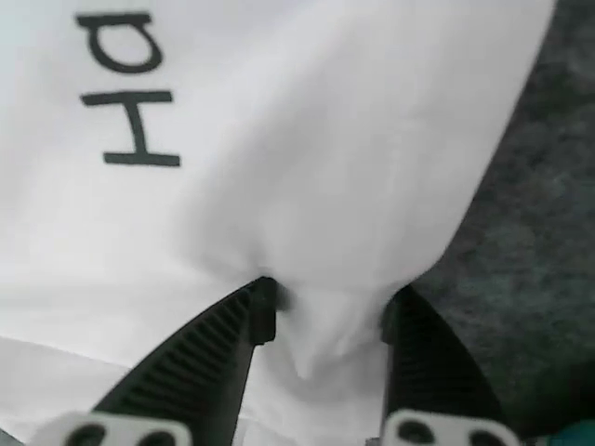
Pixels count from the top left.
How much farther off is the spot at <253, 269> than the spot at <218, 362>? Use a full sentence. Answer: The spot at <253, 269> is more remote from the camera than the spot at <218, 362> by 38 millimeters.
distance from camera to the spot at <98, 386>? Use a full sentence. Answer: The spot at <98, 386> lies at roughly 166 millimeters from the camera.
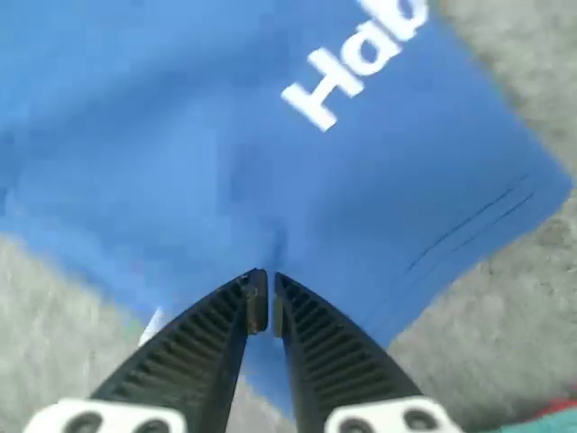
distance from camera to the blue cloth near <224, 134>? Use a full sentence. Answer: The blue cloth near <224, 134> lies at roughly 142 millimeters from the camera.
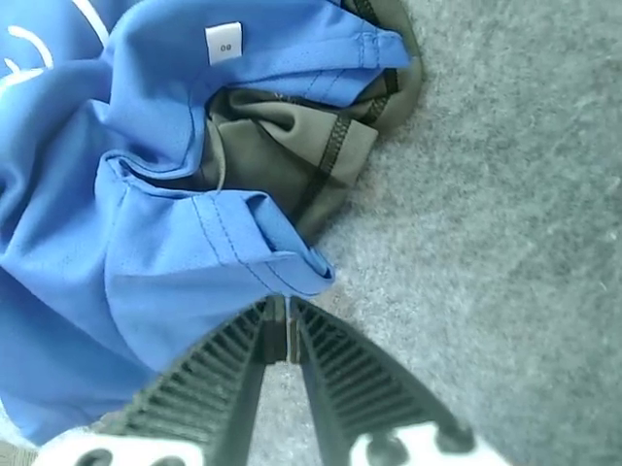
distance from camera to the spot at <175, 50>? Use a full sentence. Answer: The spot at <175, 50> lies at roughly 161 millimeters from the camera.
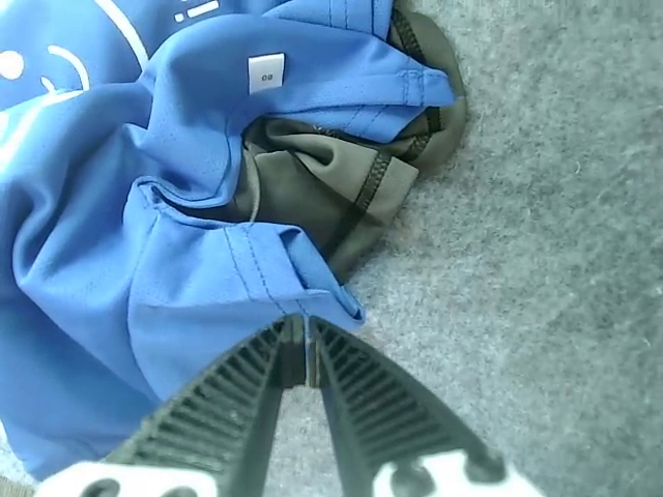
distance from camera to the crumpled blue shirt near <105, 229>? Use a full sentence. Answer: The crumpled blue shirt near <105, 229> lies at roughly 163 millimeters from the camera.
